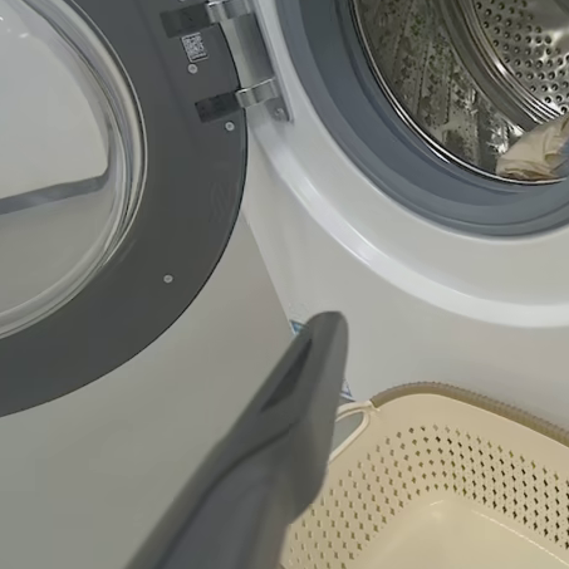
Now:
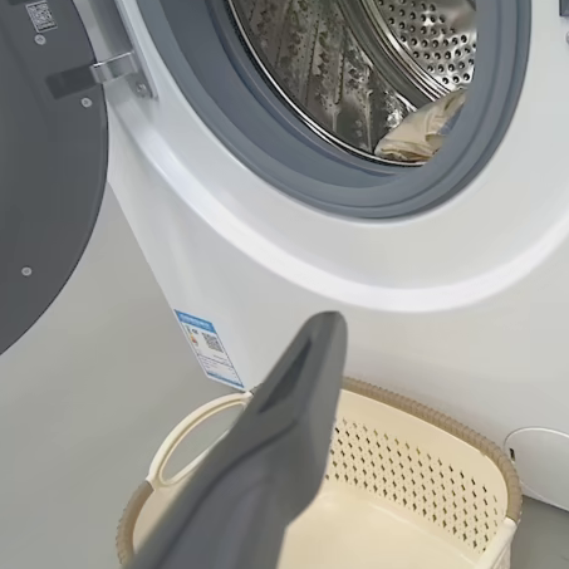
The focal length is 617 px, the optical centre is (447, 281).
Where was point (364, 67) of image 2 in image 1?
[470, 88]
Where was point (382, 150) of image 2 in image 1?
[504, 169]
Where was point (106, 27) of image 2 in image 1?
[251, 55]
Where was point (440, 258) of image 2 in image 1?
[567, 275]
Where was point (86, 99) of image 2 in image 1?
[229, 123]
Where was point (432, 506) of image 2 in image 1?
[544, 520]
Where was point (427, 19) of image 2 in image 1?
[532, 40]
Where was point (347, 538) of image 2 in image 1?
[457, 547]
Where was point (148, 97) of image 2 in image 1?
[284, 120]
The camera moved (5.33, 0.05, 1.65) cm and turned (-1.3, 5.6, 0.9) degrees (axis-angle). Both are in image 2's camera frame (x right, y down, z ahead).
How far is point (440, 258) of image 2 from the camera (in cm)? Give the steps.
Same point in image 1: (567, 275)
Lens distortion: small
Corrected for the turn = (567, 275) rotated by (1.3, -5.6, -0.9) degrees = (505, 260)
Disparity in x = 505 − 440 = 65 px
Pixels from centre = 505 − 447 = 58 px
Depth = (focal length × move right − pixels from centre × move ahead) / disparity = (617 × 5.33 − 58 × 1.65) / 65 = (3288.61 − 95.7) / 65 = 3192.91 / 65 = 49.1 cm
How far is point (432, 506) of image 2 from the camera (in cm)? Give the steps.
Same point in image 1: (544, 520)
Lens distortion: small
Corrected for the turn = (544, 520) rotated by (1.3, -5.6, -0.9) degrees = (486, 501)
Disparity in x = 486 − 432 = 54 px
Pixels from centre = 486 − 447 = 39 px
Depth = (focal length × move right − pixels from centre × move ahead) / disparity = (617 × 5.33 − 39 × 1.65) / 54 = (3288.61 − 64.35) / 54 = 3224.26 / 54 = 59.7 cm
